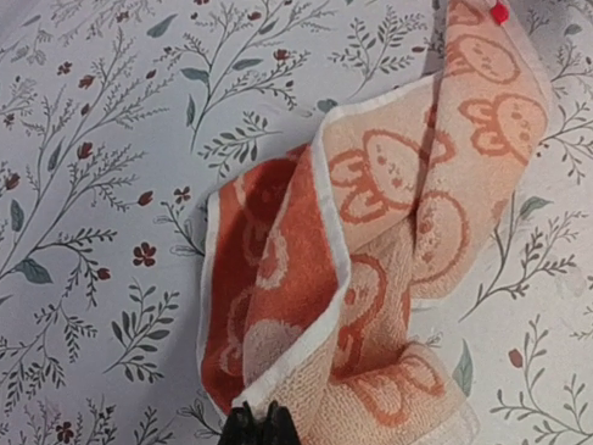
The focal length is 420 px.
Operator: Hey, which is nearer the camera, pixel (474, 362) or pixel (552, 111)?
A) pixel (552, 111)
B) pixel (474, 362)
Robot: B
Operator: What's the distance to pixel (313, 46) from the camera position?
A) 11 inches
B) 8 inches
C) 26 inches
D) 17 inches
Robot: A
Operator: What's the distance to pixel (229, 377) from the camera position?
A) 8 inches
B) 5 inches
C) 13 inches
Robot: A
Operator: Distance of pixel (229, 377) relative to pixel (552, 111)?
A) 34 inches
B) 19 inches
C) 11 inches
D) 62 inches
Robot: C
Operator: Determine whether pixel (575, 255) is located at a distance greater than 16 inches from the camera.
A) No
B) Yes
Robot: A
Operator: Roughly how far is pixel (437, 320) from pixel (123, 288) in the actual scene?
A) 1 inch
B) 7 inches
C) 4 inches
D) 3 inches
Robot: B
